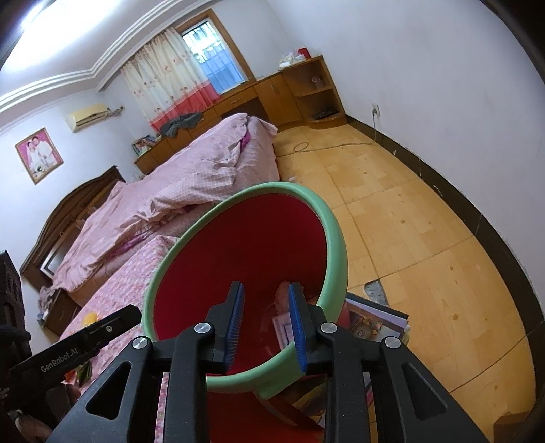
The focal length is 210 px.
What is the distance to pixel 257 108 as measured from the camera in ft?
8.382

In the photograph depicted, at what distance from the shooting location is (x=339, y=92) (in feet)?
5.381

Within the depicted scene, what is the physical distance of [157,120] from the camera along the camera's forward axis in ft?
9.108

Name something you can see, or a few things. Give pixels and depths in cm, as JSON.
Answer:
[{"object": "bin", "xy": [335, 238], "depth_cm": 16.6}, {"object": "wooden floor", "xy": [425, 238], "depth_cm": 69.4}]

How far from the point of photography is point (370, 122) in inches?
52.87

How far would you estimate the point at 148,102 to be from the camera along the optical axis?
2.556 meters

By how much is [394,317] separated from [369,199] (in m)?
0.841

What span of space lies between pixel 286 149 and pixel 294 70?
99.0 cm

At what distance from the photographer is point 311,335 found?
0.250 ft

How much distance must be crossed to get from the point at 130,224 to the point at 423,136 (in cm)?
149.0

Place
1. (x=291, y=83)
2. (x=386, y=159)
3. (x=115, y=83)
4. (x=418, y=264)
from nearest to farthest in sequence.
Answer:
(x=418, y=264), (x=386, y=159), (x=291, y=83), (x=115, y=83)

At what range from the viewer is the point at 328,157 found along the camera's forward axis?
155.8 centimetres

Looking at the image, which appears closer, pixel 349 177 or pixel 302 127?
pixel 349 177

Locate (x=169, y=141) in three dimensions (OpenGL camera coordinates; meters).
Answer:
(-1.513, 1.401, -2.769)

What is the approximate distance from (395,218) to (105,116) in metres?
4.079

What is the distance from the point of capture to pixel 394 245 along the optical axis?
0.759 metres

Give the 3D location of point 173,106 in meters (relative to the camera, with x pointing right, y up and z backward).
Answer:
(-1.503, 2.018, -2.681)

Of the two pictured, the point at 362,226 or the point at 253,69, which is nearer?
the point at 362,226
